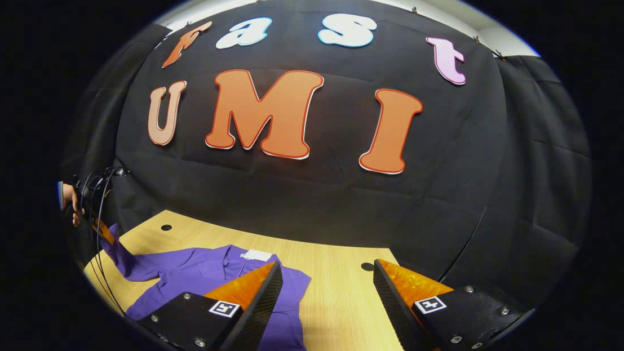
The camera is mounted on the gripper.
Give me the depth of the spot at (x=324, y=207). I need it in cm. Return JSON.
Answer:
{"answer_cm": 61.8}
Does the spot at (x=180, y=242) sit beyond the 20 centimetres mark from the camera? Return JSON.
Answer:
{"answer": true}
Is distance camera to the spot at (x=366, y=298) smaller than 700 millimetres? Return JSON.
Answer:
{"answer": true}
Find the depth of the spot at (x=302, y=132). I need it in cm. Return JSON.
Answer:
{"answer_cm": 51.4}
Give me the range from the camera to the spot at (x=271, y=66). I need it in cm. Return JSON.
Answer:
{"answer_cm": 45.2}
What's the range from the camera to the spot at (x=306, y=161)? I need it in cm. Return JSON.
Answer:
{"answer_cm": 55.1}
